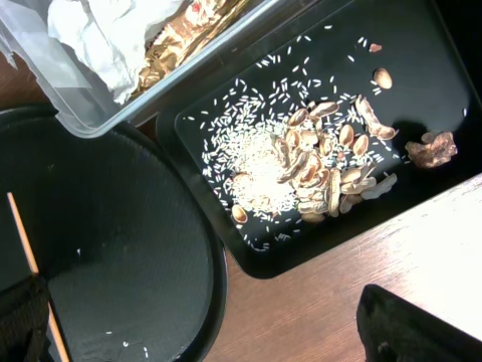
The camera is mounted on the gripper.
- how much further does the gripper need to advance to be level with the napkin near 99,40
Tell me briefly.
- Around 221 mm to go.
- how much further does the gripper need to advance to be level with the shallow black tray near 445,60
Tell me briefly.
- Around 235 mm to go.
- Right or left: which way to slide the gripper toward the napkin near 99,40? Answer in a sentence.
- I'd say left.
- Is moving up or moving down in the wrist cam view what aims the gripper at the shallow black tray near 445,60? Tell me briefly.
- Direction: up.
